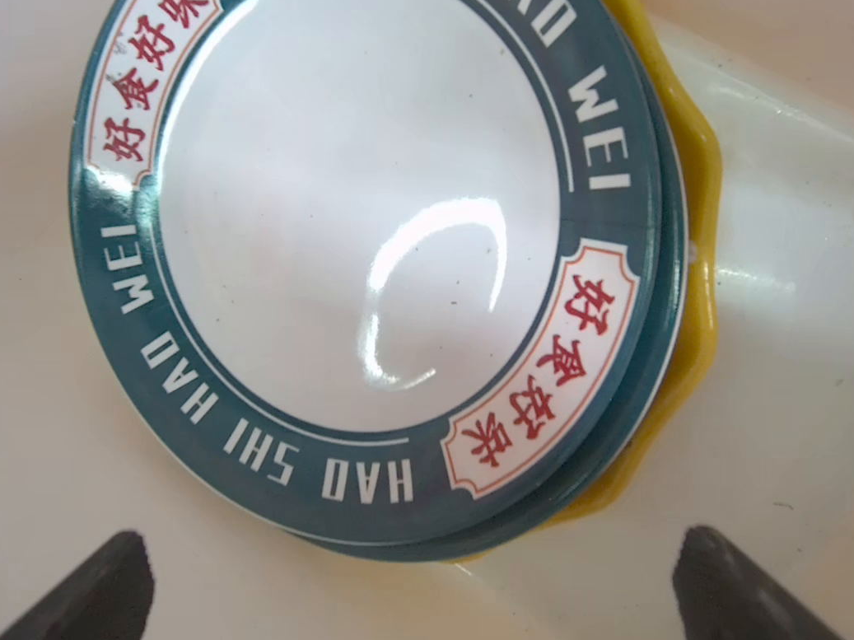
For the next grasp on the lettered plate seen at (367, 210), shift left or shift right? left
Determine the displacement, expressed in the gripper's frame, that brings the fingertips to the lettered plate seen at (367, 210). 1.1 centimeters to the left; 2.1 centimeters up; 9.1 centimeters forward
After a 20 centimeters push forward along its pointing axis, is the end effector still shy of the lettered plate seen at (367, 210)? no
